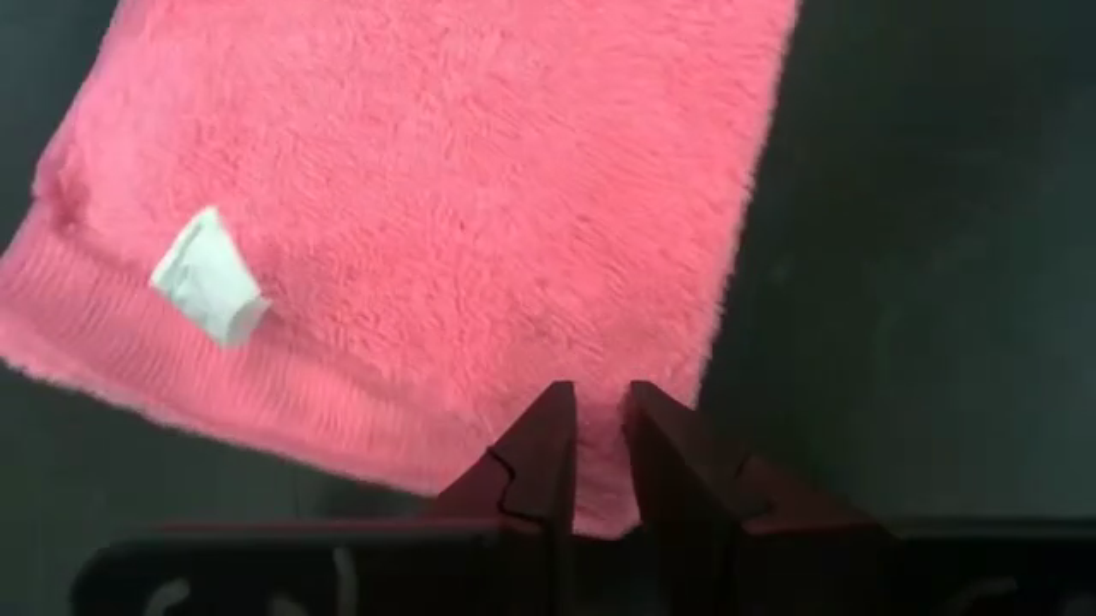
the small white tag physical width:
0.017 metres
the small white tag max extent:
0.024 metres
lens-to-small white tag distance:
0.116 metres
